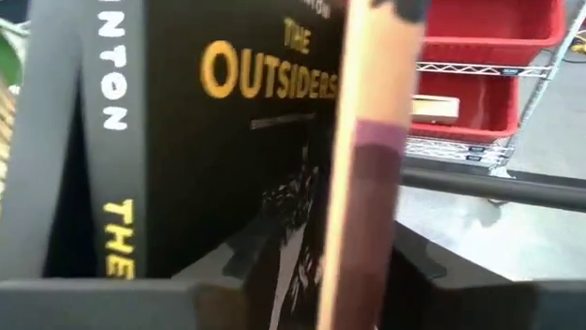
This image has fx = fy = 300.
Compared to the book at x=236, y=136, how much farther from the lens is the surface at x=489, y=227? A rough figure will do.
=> 1131 mm.
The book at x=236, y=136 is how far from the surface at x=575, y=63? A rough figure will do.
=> 2815 mm.
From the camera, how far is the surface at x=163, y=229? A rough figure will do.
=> 66 mm.
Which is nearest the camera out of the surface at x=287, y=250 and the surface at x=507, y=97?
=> The surface at x=287, y=250.
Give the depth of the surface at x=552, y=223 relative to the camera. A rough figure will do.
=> 1195 mm.
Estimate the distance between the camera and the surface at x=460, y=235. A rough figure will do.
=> 1202 mm.
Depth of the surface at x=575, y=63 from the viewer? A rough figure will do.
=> 2031 mm.
